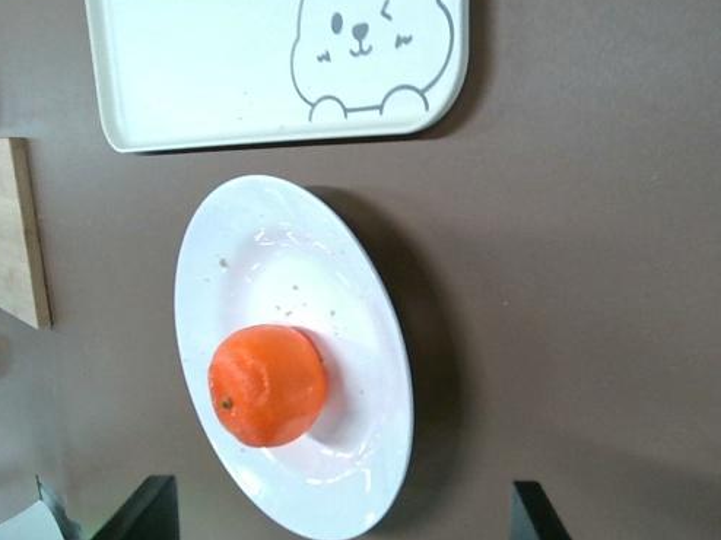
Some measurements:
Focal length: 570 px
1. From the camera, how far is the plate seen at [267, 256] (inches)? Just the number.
14.6
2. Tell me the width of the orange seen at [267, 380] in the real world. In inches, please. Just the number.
2.7
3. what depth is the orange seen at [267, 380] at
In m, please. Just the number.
0.321
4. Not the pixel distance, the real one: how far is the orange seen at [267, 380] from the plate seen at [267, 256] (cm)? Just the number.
8.9
